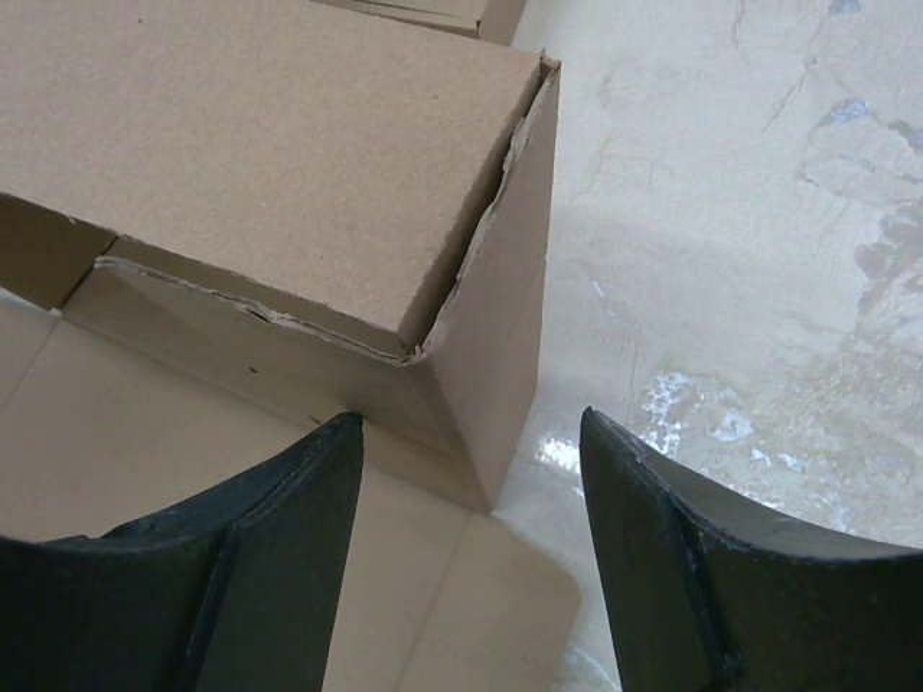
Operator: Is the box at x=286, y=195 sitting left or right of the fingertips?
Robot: left
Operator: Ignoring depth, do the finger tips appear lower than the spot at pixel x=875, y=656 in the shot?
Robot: no
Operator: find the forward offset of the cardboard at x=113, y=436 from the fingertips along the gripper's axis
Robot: 0.067 m
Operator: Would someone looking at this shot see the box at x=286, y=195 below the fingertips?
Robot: no
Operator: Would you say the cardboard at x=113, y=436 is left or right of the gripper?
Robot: left
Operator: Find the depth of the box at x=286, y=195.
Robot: 0.093 m
